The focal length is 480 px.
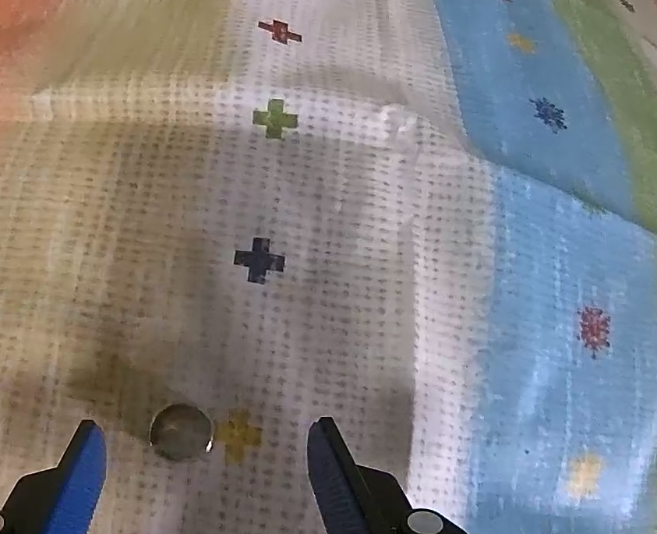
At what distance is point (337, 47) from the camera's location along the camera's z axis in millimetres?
204

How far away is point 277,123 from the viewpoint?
0.176 metres

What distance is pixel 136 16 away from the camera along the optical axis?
19.1cm

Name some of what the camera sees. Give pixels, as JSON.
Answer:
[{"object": "silver ring", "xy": [179, 432]}]

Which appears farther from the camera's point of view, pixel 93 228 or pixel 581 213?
pixel 581 213

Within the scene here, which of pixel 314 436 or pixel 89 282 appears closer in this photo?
pixel 314 436

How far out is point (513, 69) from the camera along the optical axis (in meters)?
0.235

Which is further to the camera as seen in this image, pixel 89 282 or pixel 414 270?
pixel 414 270

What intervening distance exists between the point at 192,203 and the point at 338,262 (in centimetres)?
5.4

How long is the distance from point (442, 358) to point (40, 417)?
131 millimetres

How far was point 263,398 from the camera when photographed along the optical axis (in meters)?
0.139

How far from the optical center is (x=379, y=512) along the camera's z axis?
3.28 inches

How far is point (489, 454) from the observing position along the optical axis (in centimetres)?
15.0

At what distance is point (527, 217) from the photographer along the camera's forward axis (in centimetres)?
18.4

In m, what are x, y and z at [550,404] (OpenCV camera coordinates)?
(0.086, 0.048, 0.162)

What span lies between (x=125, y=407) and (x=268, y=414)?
1.71 inches

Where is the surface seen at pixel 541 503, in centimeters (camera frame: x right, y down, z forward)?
(8.3, 8.1, 14.9)

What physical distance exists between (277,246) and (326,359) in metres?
0.041
